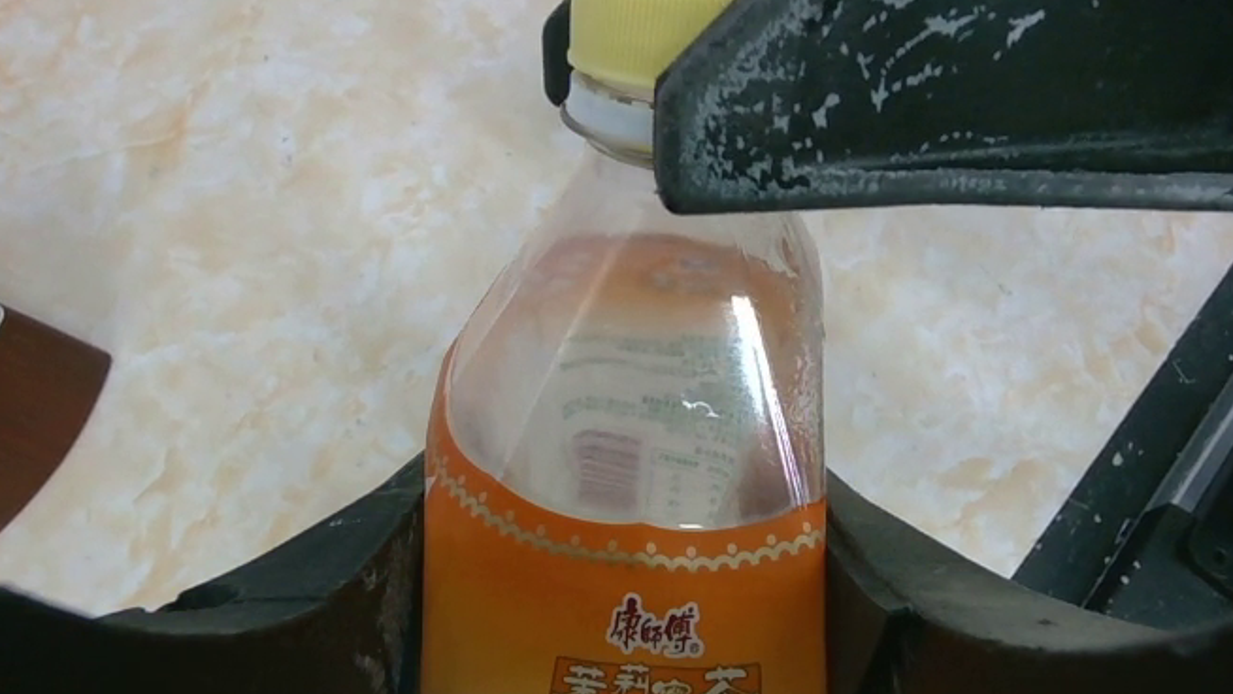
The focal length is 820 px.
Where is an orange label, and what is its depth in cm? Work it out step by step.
Location: (623, 651)
Edges: (425, 591), (822, 591)
Size in the image = 822 - 425 = 397 px
True size ~ 4.7 cm
Distance from the camera = focal length * true size / size in the image = 820 * 4.7 / 397 = 9.7 cm
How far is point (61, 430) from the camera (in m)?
0.35
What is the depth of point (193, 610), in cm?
6.8
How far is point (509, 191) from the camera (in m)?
0.42
